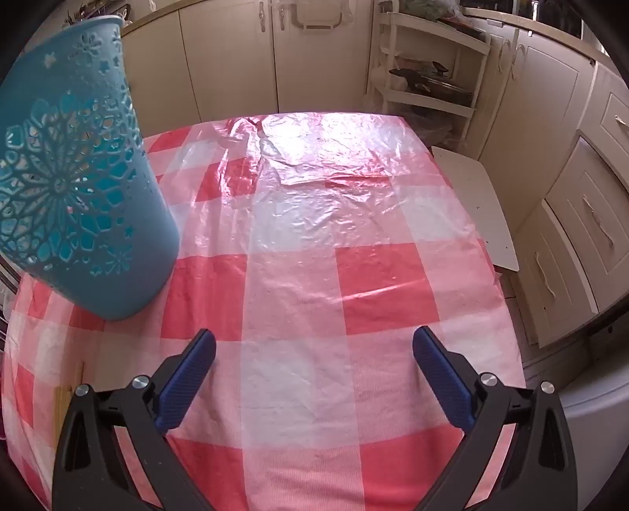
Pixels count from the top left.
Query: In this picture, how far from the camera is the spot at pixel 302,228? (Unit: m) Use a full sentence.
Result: The z-distance from the camera to the spot at pixel 302,228 is 0.151m.
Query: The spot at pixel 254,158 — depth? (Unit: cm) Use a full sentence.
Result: From the viewpoint of this photo, the spot at pixel 254,158 is 19.0cm away.
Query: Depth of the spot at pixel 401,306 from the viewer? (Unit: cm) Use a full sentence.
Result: The camera sees the spot at pixel 401,306 at a depth of 12.2cm.
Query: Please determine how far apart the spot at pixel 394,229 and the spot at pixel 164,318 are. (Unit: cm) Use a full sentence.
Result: Taking depth into account, the spot at pixel 394,229 and the spot at pixel 164,318 are 15.2cm apart.
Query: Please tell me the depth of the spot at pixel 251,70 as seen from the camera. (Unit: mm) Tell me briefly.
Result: The depth of the spot at pixel 251,70 is 776mm.
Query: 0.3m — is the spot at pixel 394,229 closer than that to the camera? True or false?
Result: True.
